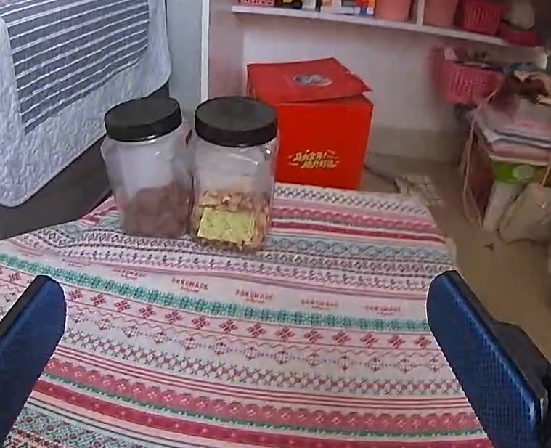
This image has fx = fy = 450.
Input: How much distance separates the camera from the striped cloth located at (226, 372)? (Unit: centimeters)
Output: around 40.0 centimeters
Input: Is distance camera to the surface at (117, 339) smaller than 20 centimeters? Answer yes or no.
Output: no
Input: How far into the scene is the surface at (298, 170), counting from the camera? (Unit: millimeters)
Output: around 1036 millimeters
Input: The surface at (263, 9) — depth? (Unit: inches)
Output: around 40.7 inches
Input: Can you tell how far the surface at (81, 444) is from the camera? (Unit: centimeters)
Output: around 31.5 centimeters
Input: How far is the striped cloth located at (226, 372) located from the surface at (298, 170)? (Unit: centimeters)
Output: around 69.5 centimeters
